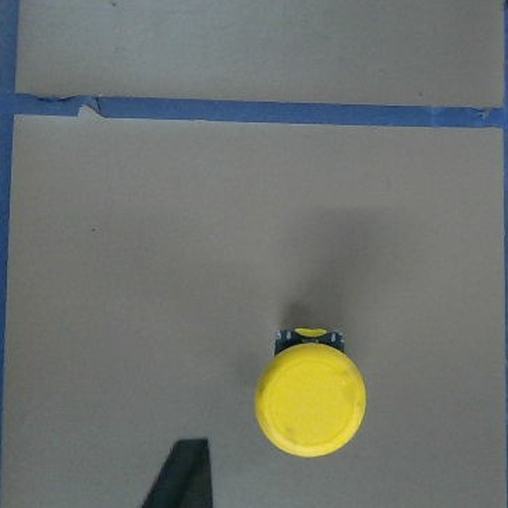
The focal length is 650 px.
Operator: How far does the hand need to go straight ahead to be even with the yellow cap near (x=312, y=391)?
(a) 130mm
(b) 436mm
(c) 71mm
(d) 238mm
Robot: (c) 71mm
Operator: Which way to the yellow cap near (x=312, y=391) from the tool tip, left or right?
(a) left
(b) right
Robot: (a) left
